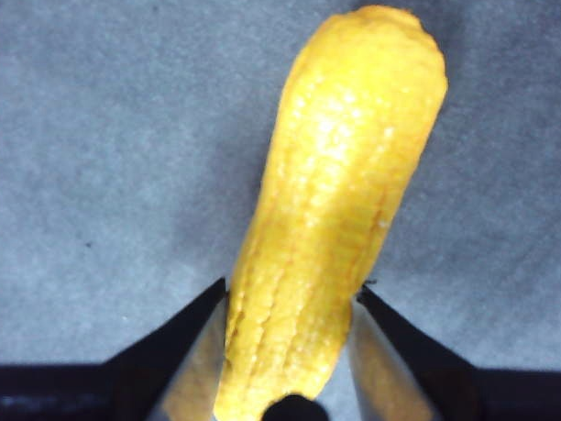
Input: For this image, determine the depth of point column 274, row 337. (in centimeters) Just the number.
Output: 11.6
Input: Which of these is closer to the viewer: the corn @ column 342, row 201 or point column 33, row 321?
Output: corn @ column 342, row 201
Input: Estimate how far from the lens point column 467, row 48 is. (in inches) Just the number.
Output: 5.2
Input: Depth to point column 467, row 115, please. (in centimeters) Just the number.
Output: 13.5
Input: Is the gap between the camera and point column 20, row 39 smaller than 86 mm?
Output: no
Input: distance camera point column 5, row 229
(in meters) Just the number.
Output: 0.150
